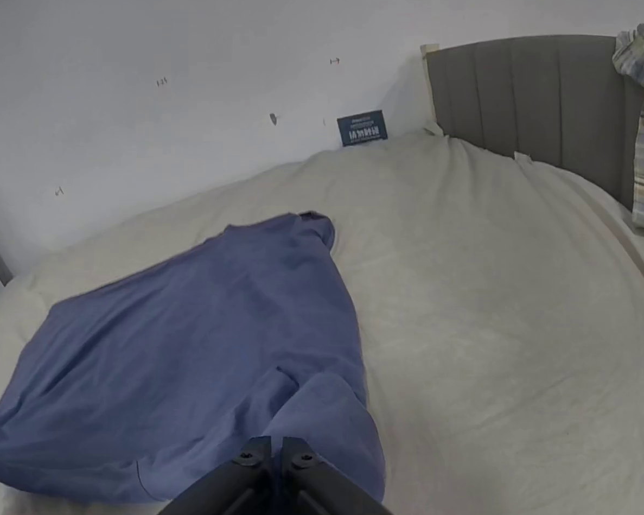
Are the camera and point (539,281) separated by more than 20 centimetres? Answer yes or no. yes
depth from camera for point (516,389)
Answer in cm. 21.6 centimetres
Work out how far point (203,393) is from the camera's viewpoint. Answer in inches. 10.8 inches
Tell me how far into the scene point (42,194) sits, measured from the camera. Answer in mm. 995 millimetres
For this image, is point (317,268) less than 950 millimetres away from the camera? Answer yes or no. yes
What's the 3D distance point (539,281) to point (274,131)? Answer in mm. 1013 millimetres
